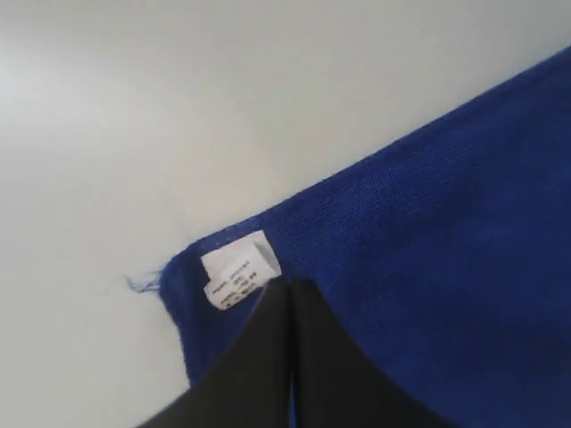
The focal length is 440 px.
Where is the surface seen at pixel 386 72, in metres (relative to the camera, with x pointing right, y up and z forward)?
(0.035, 0.042, 0.153)

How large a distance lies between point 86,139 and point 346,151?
0.373 feet

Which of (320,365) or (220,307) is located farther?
(220,307)

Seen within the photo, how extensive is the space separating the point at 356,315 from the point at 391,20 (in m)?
0.10

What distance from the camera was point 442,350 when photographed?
15.3cm

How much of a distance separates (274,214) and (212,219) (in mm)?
27

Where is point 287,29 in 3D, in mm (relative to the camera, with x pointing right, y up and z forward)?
(1, 60, 162)

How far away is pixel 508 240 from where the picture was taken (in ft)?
0.48

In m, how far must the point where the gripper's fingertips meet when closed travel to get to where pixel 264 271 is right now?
0.05

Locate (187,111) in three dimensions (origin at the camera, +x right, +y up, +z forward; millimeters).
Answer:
(-39, 33, 177)

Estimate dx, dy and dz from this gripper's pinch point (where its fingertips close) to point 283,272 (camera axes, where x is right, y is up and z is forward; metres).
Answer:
(-0.002, 0.002, 0.045)

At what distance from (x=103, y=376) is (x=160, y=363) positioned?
0.099 ft

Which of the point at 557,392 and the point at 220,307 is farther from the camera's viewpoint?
the point at 220,307

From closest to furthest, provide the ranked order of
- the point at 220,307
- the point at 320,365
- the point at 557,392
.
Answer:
the point at 320,365 < the point at 557,392 < the point at 220,307

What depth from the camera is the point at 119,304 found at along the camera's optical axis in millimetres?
192

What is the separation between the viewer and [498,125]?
0.14 metres

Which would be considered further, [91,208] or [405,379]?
[91,208]

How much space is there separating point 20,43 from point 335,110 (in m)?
0.15

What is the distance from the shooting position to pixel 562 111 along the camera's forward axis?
13.9 cm

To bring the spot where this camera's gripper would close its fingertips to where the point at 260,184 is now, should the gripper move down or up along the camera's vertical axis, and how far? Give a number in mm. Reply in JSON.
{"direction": "up", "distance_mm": 36}

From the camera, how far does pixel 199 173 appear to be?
0.18 metres

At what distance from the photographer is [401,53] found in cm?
15.1

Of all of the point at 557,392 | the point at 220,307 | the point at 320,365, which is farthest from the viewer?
the point at 220,307

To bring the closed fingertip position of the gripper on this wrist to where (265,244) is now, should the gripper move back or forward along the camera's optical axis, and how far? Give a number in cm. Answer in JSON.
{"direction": "forward", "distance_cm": 4.8}

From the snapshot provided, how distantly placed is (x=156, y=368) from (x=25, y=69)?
145 mm

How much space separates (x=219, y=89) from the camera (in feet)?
0.56

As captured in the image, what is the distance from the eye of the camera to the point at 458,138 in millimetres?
146
